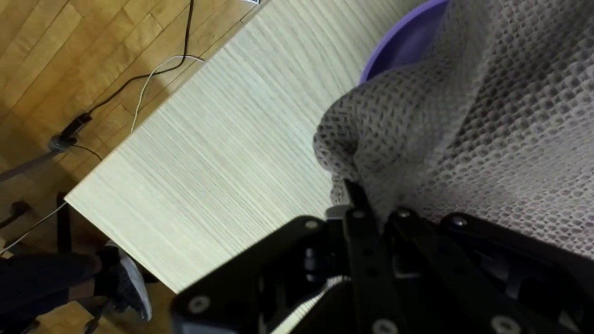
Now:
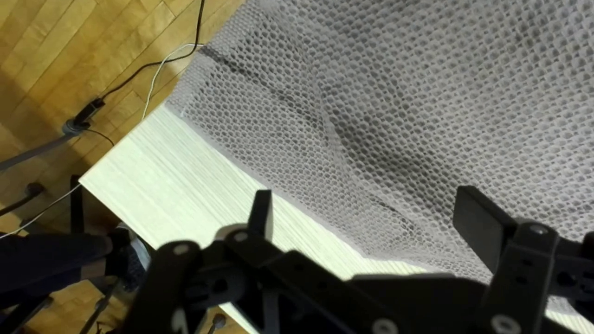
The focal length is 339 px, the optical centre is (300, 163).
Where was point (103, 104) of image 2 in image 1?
[90, 118]
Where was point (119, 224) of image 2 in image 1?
[108, 242]
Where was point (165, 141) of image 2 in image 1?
[156, 154]
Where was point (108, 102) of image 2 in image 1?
[95, 116]
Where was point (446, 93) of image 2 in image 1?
moved
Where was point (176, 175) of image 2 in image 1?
[168, 190]
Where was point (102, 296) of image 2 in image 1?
[91, 317]
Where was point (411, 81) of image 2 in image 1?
moved
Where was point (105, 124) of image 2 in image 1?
[92, 139]
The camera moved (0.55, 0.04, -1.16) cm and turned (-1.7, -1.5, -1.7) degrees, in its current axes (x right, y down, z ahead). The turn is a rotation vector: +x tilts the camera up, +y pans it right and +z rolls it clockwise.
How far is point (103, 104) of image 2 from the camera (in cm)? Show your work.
Match in image 1: (90, 118)
Lens distortion: small
With the camera's turn undone = (90, 118) rotated by (1.7, 1.5, 1.7) degrees = (103, 102)
Disparity in y = 102 − 104 = -2 px, too small to triangulate
Estimated depth ≈ 120.5 cm
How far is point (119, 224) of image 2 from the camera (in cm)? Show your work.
Match in image 1: (108, 242)
Lens distortion: small
With the camera's turn undone = (108, 242) rotated by (1.7, 1.5, 1.7) degrees = (119, 225)
Disparity in y = 225 − 224 = 1 px, too small to triangulate
Estimated depth ≈ 147.8 cm
